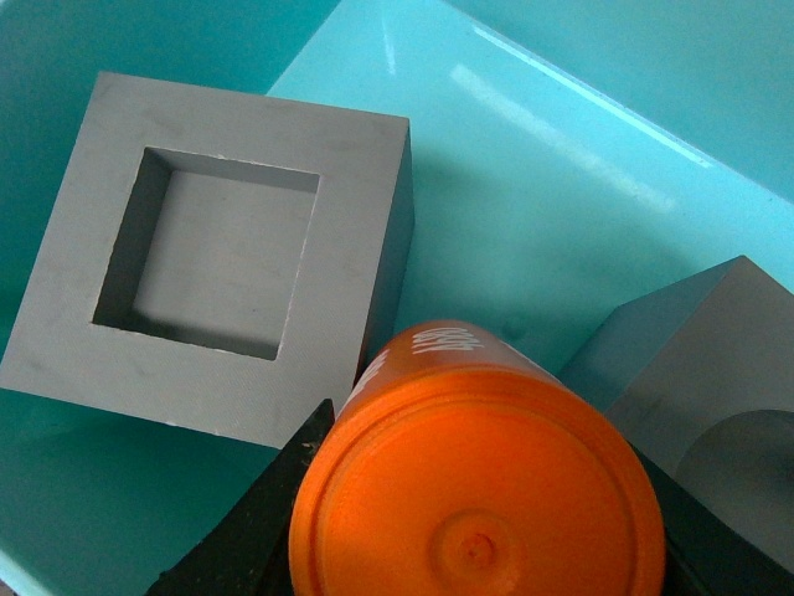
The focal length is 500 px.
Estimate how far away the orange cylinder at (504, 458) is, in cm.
6.2
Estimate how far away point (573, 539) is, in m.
0.059
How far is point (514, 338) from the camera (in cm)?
19.7
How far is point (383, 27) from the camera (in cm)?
22.4
